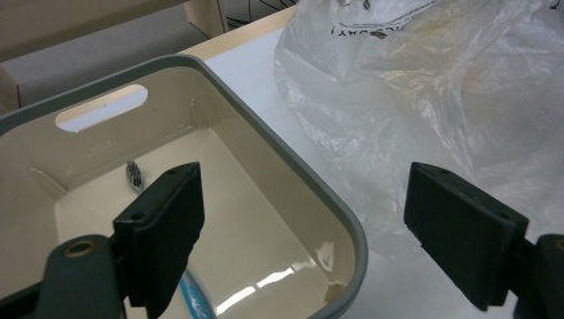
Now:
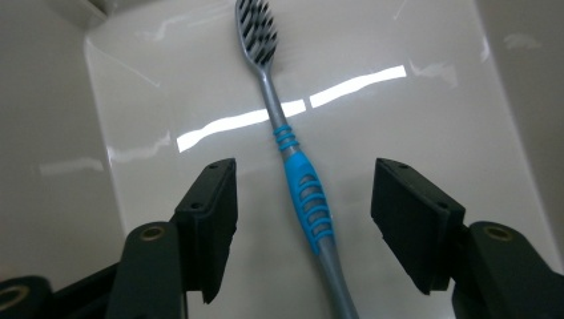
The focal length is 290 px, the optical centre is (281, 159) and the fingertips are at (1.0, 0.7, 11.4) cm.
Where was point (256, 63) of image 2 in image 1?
[134, 185]
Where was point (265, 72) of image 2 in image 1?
[138, 185]
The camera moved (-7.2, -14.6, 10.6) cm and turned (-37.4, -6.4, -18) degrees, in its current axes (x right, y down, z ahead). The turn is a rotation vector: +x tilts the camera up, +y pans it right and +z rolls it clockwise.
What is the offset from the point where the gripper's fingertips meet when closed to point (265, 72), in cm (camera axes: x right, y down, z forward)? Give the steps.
In image 1: (138, 185)
Lens distortion: small
Corrected for the turn = (138, 185) rotated by (37.4, 6.4, 18) degrees = (182, -71)
Parallax in y = -71 - 72 = -143 px
Pixels from centre = -71 - 159 = -230 px
Depth = (focal length · move down - pixels from centre · move ahead) / parallax = (290 · (-14.6) - (-230) · 10.6) / (-143) = (-4234 - (-2438)) / (-143) = -1796 / (-143) = 12.6 cm
Right of the camera = (x - centre x) · depth / focal length = (265 - 281) · 12.6 / 290 = -0.7 cm
Down from the camera = (y - centre y) · depth / focal length = (72 - 159) · 12.6 / 290 = -3.8 cm
From the fingertips = (right, down, depth) - fingertips = (-0.7, -3.8, 12.6) - (1.0, 0.7, 11.4) = (-1.7, -4.5, 1.2) cm
If I closed now, would that point be between the fingertips? no
